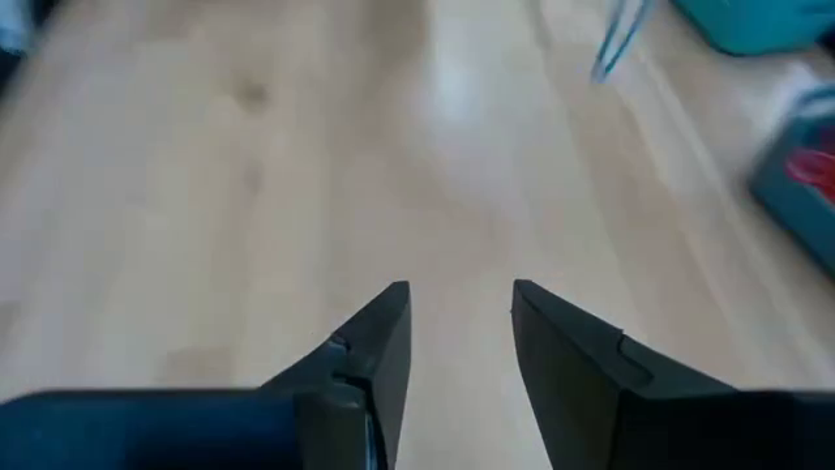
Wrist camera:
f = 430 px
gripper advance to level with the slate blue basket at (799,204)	0.15 m
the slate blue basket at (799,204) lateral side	Right
